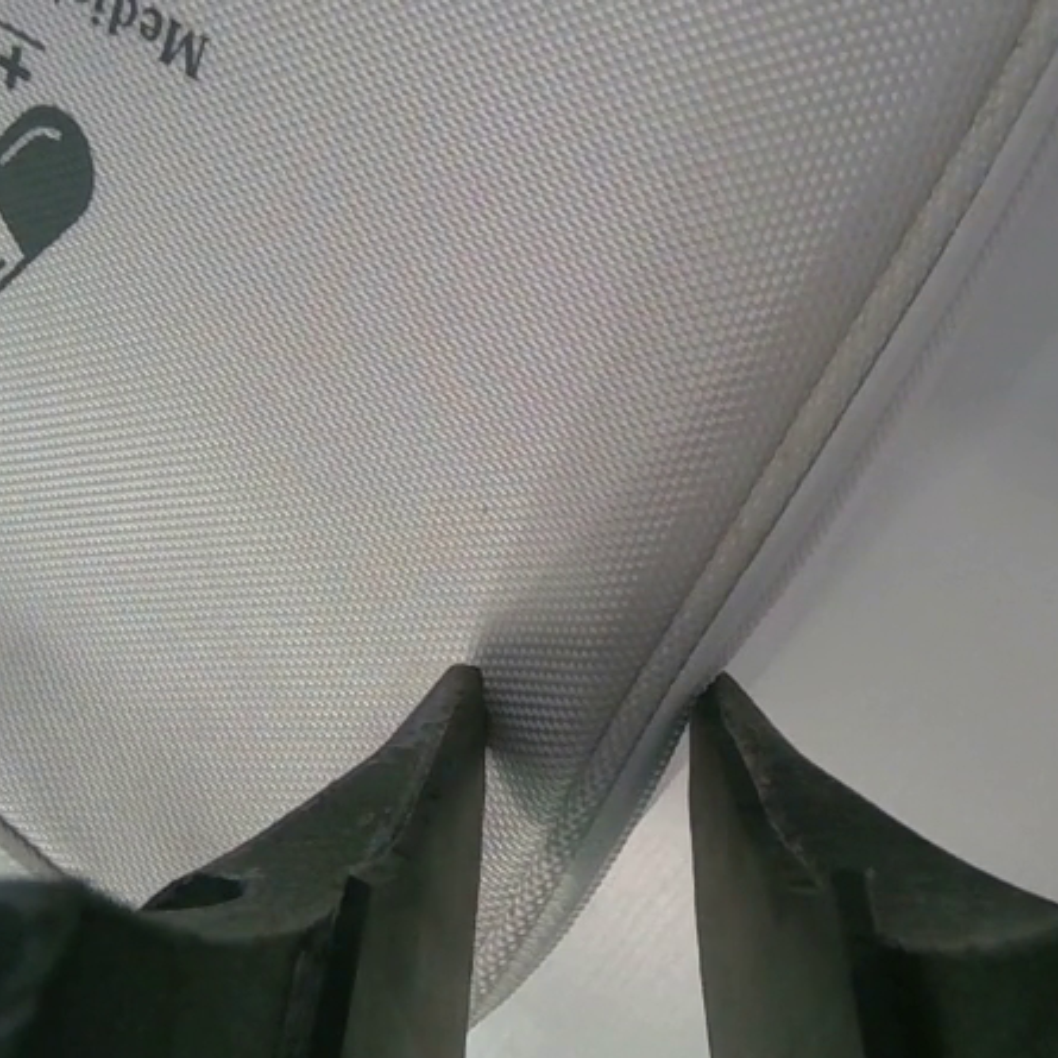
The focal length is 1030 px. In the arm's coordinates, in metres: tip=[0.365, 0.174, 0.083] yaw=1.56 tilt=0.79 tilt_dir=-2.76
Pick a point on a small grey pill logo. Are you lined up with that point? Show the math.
Small grey pill logo: at (17, 200)
Going straight down, the gripper lands at: (590, 688)
Gap right in the picture ≈ -0.089 m
Gap up in the picture ≈ 0.072 m
Picture right, in the arm's axes = (cos(yaw), sin(yaw)) = (cos(1.56), sin(1.56)) = (0.011, 1.000)
Picture up, in the arm's axes = (-sin(yaw), cos(yaw)) = (-1.000, 0.011)
Move = gap right * picture right + gap up * picture up = -0.089 * (0.011, 1.000) + 0.072 * (-1.000, 0.011) = (-0.073, -0.088) m
New position = tip + move = (0.365, 0.174) + (-0.073, -0.088) = (0.292, 0.086) m
Distance to move = sqrt((-0.073)^2 + (-0.088)^2) = 0.114 m
Lined up (within 0.02 m)? 0.114 >= 0.02, so no
